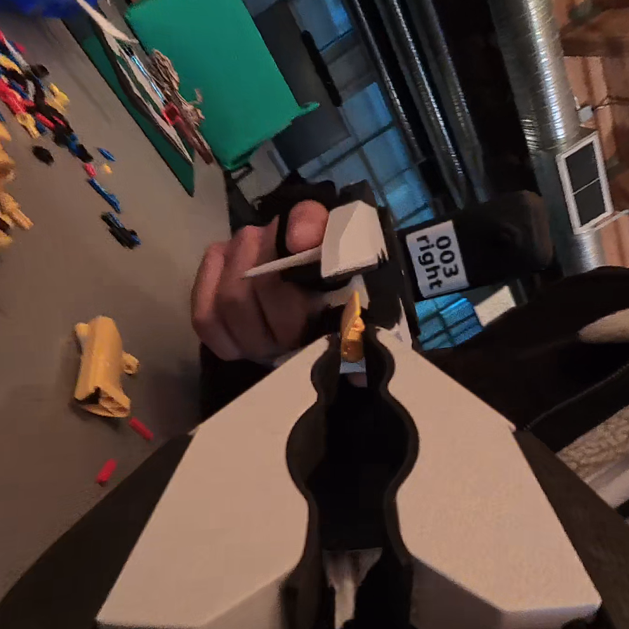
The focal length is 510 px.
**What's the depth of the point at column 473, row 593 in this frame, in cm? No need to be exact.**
6 cm.

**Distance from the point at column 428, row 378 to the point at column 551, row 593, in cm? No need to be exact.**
5 cm.

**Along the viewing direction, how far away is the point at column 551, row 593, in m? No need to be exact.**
0.06 m.

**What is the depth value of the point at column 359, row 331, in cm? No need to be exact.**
14 cm.

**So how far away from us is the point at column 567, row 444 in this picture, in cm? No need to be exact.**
28 cm.

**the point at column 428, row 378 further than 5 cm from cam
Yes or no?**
Yes.

